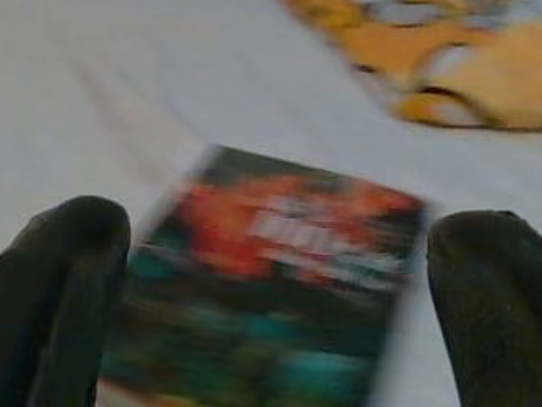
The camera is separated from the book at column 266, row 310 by 31.8 centimeters.
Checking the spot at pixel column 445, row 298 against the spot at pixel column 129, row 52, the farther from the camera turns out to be the spot at pixel column 129, row 52.
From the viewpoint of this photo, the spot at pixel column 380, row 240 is 36.9 centimeters away.
